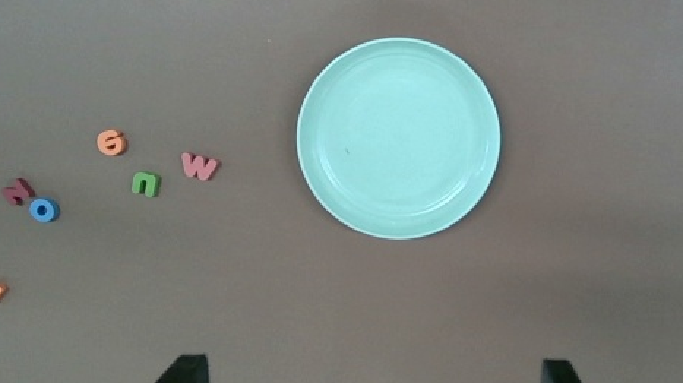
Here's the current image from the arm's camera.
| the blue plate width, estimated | 0.20 m. |
